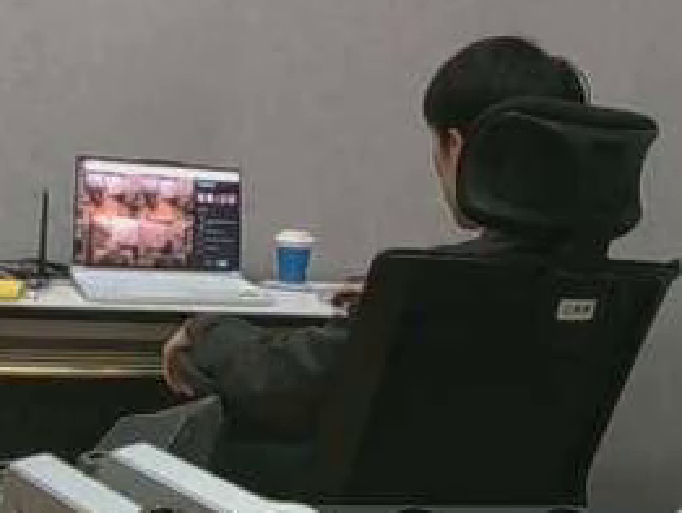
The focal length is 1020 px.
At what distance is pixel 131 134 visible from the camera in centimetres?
231.0

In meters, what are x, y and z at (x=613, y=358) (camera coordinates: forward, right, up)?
(1.288, 0.347, -0.129)

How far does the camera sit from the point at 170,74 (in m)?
2.32

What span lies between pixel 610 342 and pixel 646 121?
291mm

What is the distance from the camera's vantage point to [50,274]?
6.747ft

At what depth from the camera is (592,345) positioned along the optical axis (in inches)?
48.96

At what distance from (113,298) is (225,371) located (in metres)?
0.56

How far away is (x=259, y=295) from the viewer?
2.02m

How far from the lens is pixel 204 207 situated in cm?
219.0

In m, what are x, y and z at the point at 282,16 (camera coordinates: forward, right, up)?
(2.375, -0.136, 0.564)

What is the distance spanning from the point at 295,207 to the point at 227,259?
302 mm

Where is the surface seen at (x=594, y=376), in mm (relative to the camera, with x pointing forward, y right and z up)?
(1291, 324, -152)

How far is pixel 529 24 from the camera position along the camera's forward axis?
2.25 m

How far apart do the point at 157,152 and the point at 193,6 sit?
0.34 m

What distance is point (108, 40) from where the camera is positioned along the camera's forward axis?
7.454 ft

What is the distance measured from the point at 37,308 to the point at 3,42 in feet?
2.36

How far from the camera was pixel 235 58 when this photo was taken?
2356mm

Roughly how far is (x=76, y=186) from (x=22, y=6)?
0.44 meters
